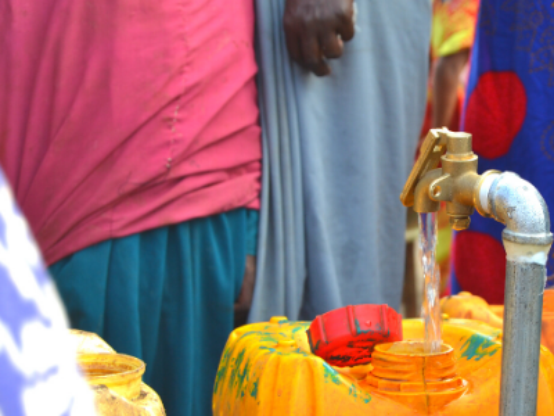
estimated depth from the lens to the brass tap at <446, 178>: 34.8 inches
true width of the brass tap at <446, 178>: 2.6 inches
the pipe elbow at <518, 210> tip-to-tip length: 2.4 inches
